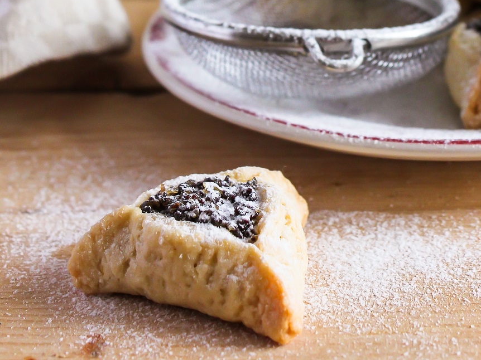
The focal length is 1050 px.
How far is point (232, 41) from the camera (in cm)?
33.7
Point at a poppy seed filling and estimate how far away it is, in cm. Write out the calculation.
Location: (210, 204)
Edges: (148, 198), (260, 209)
Size in the image = sqrt((260 - 148)^2 + (209 - 198)^2) = 113 px
Physical size: about 3.0 cm
Depth = focal length * physical size / size in the image = 1050 * 3.0 / 113 = 27.9 cm
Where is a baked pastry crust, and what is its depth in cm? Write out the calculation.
Location: (206, 258)
Edges: (73, 253), (304, 263)
Size in the image = sqrt((304 - 73)^2 + (263 - 253)^2) = 231 px
Physical size: about 6.0 cm
Depth = focal length * physical size / size in the image = 1050 * 6.0 / 231 = 27.3 cm
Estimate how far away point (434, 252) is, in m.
0.299
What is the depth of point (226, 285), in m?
0.270
